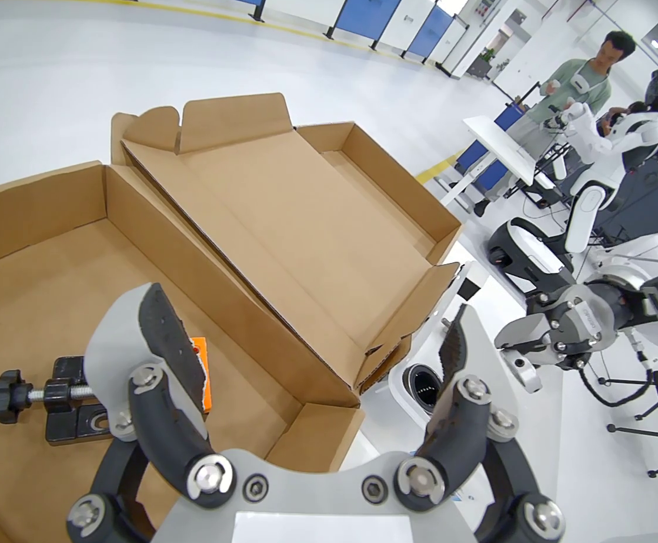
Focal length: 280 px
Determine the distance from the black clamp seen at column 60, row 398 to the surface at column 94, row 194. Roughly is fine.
approx 7 in
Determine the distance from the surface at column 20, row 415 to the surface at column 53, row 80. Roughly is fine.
approx 75 in
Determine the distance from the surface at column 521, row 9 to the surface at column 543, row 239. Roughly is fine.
approx 225 in
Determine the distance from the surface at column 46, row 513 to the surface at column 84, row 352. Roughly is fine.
approx 4 in
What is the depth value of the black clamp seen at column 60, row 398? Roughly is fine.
Estimated at 6 in.
